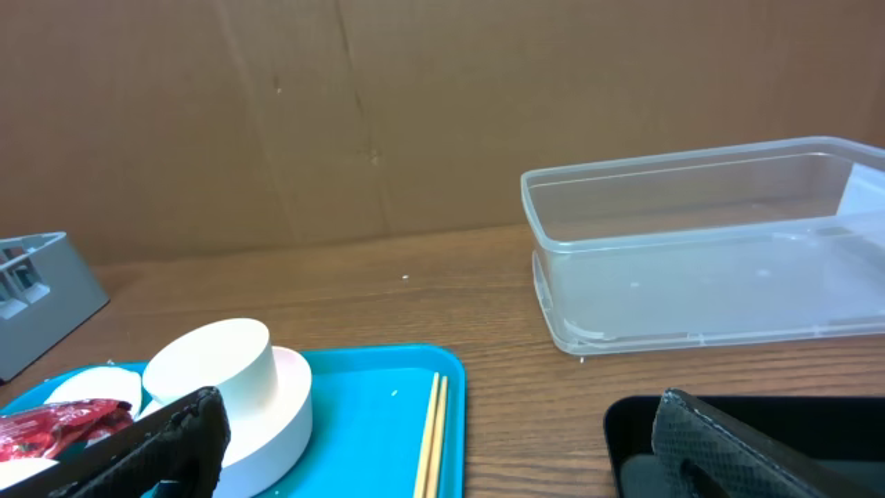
Moving the black tray near (x=831, y=428) toward the teal tray near (x=357, y=462): is that a move to the left or to the right in this view?
Options: left | right
Answer: left
Would moving the gripper ahead by 9 cm carry its fingertips past the black tray near (x=831, y=428)?
Options: No | Yes
Answer: No
I need the gripper to get closer to the teal tray near (x=357, y=462). In the image, should it go down or up?
Options: down | up
Answer: down
